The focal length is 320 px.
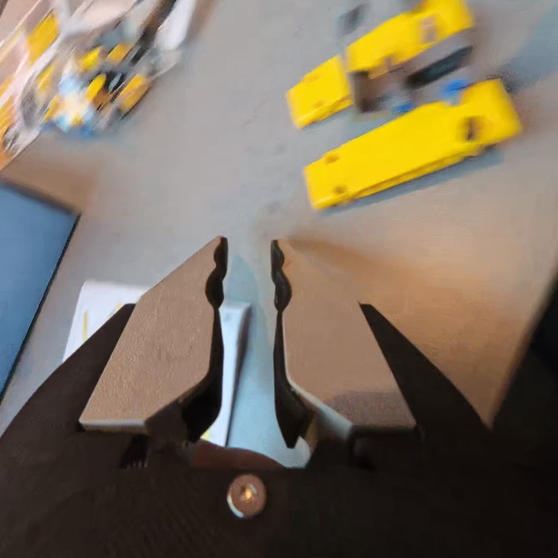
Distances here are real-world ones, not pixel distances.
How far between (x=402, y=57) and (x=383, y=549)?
0.159m

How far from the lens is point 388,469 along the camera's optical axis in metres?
0.059

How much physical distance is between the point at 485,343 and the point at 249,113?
160 mm

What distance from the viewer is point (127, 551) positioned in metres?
0.043

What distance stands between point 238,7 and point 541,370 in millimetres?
324

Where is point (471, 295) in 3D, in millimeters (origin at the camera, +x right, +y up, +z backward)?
(69, -5, -125)

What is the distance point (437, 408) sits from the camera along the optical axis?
7.1 centimetres

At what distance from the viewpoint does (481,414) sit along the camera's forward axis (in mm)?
117

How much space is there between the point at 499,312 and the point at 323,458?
0.310ft

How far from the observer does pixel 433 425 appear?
68 mm

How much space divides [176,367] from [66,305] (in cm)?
18.2

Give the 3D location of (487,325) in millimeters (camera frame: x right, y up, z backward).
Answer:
(72, -16, -122)

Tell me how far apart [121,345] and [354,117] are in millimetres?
143

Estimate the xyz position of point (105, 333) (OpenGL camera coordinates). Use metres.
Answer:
(-0.046, -0.014, -0.080)

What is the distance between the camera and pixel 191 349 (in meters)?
0.078

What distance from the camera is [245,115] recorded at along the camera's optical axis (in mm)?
181

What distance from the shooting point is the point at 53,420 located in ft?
0.199

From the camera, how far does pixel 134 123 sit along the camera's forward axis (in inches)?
8.57
